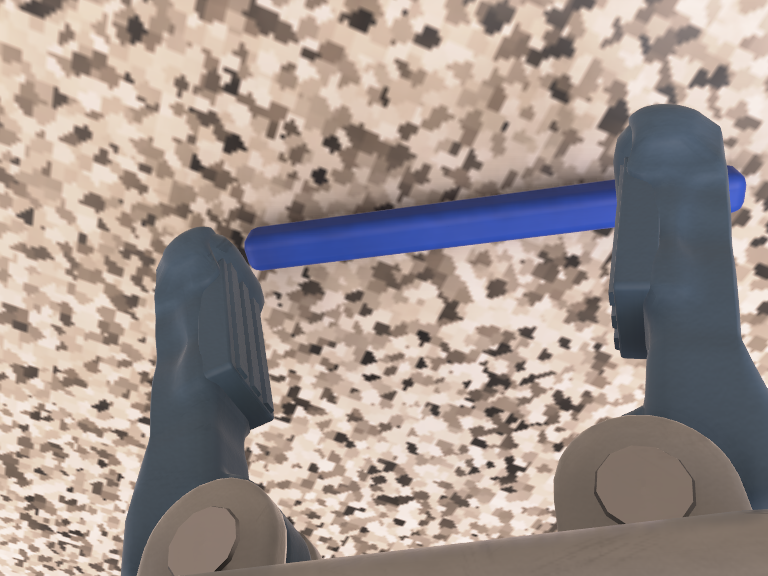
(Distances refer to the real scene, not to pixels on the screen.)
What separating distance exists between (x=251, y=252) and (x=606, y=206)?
0.086m

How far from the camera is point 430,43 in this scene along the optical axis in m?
0.135

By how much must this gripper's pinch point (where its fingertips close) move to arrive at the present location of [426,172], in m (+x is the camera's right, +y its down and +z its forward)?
(0.003, -0.014, 0.029)

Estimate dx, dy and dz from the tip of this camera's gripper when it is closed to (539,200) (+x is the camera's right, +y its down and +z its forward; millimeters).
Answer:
(30, -6, 23)

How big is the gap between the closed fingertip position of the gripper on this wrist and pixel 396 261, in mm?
44

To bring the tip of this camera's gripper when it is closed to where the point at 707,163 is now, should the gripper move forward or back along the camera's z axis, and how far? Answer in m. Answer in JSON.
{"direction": "back", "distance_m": 0.030}

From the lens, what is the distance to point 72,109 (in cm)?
14.8

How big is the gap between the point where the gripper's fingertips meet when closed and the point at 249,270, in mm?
37

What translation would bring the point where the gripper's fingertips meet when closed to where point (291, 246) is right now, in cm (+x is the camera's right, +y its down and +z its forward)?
(-3.0, 0.4, 3.1)

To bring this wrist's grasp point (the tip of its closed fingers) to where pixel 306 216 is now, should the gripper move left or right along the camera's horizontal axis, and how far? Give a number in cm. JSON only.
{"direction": "left", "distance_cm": 2.7}

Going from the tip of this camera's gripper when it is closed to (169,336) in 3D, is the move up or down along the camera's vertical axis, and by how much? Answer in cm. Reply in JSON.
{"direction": "down", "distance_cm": 2.3}

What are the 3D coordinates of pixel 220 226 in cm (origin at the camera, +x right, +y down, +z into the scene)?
(-4.3, -1.6, 16.3)

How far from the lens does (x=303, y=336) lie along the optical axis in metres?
0.181

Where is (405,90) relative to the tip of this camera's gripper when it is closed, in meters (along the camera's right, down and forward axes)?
(-0.002, -0.031, 0.019)

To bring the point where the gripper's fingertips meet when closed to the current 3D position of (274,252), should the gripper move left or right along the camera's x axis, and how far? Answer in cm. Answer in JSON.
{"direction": "left", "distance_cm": 3.4}

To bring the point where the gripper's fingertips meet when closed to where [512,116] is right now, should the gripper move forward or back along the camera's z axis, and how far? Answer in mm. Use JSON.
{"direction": "forward", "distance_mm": 21}

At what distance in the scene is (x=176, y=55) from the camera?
140 mm

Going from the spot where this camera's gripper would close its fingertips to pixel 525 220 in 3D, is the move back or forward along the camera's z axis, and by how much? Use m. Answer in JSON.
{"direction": "forward", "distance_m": 0.024}
